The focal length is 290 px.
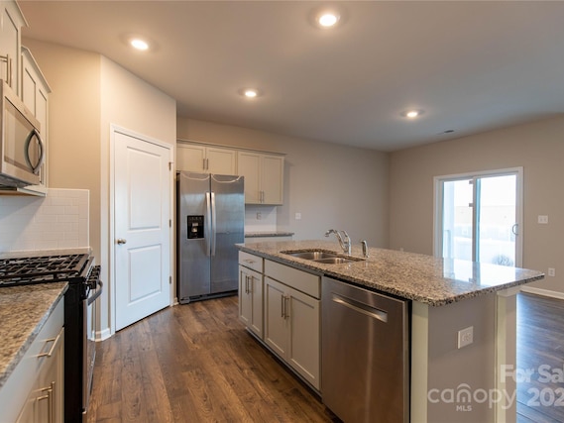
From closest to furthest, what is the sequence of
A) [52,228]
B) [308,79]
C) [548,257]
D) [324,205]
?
1. [52,228]
2. [308,79]
3. [548,257]
4. [324,205]

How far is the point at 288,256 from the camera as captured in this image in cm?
220

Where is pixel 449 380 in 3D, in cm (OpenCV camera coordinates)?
(74, 75, 127)

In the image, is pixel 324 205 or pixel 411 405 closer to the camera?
pixel 411 405

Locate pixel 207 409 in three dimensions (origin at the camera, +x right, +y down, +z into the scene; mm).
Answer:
(-458, 1223, 1789)

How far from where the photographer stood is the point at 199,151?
4.26 metres

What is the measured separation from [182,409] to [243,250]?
4.48 feet

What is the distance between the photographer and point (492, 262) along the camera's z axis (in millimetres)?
4921

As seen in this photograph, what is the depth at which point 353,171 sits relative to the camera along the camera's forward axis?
6.22 m

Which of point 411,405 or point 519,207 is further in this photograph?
point 519,207

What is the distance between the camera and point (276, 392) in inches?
76.8

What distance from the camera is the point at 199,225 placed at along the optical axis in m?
3.88

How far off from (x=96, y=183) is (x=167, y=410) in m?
2.00

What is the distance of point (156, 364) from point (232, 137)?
3.54m

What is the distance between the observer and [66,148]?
2576 millimetres

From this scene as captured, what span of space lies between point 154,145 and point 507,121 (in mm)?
5035

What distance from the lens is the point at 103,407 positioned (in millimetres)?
1798

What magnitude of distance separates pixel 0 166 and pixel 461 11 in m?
2.83

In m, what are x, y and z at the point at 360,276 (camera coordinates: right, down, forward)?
(0.41, 0.34, 1.50)

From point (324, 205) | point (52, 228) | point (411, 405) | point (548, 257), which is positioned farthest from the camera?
point (324, 205)

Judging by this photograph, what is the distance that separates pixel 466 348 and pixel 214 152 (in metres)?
3.89

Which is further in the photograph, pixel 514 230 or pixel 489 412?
pixel 514 230

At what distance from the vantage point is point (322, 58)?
2.69 m
